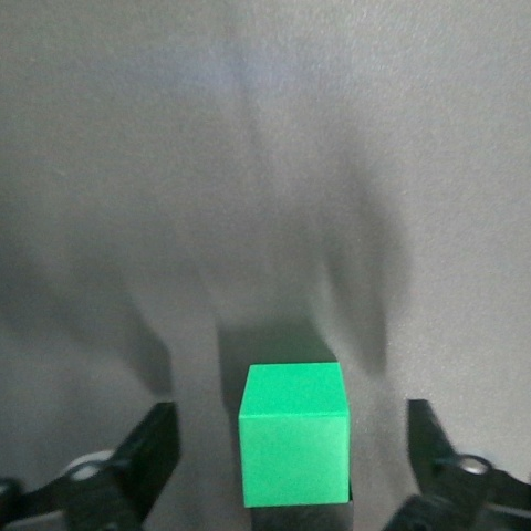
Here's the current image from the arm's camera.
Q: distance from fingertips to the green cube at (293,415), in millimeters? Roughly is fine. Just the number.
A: 37
